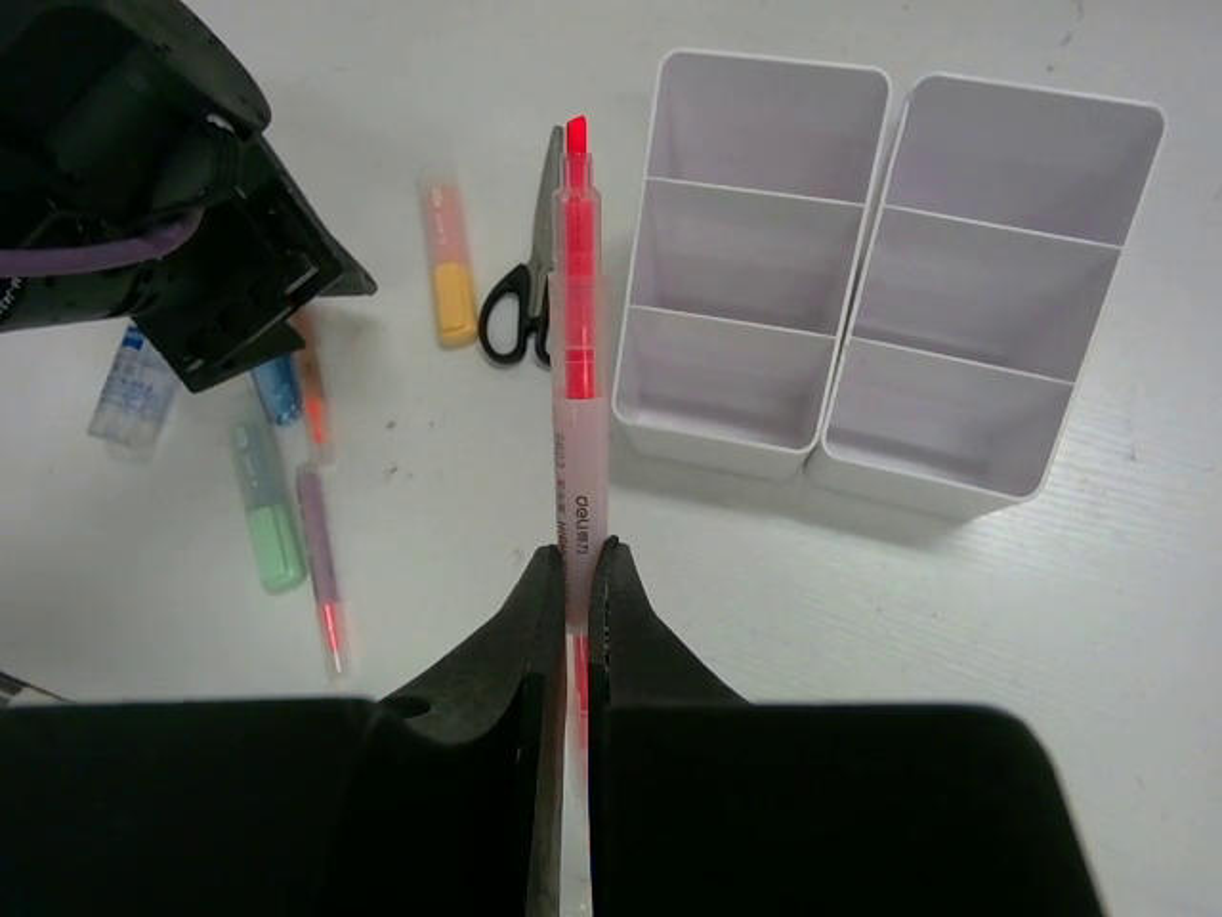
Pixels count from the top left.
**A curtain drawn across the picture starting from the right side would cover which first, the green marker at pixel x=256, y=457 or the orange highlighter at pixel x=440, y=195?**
the orange highlighter

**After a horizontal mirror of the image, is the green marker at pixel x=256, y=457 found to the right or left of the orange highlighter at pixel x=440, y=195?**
right

